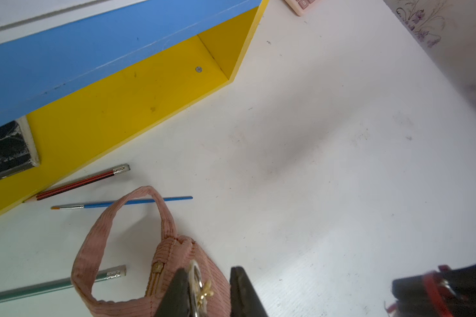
**Suppose this picture is shown in an ordinary, unmirrored preview. Does the blue paintbrush @ x=141, y=201 appear on the right or left side of the green pencil @ x=32, y=290?
1) right
2) left**
1

**Passing an item from the spot of the green pencil @ x=32, y=290 to the spot of the blue paintbrush @ x=141, y=201, which image direction does it move: left or right?
1) right
2) left**
1

